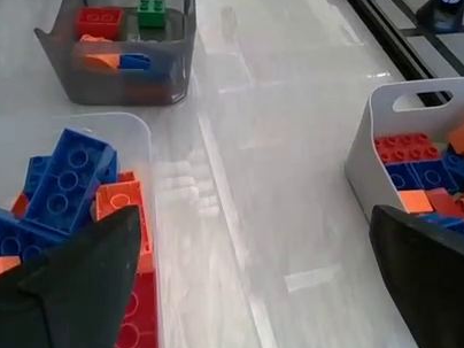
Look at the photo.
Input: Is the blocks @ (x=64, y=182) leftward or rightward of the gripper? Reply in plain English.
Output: From what I can see, left.
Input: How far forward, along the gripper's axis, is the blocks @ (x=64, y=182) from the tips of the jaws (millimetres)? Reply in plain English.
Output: 129 mm in the pointing direction.
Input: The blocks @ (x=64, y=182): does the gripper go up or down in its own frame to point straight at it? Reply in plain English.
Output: It's down in the gripper's frame.
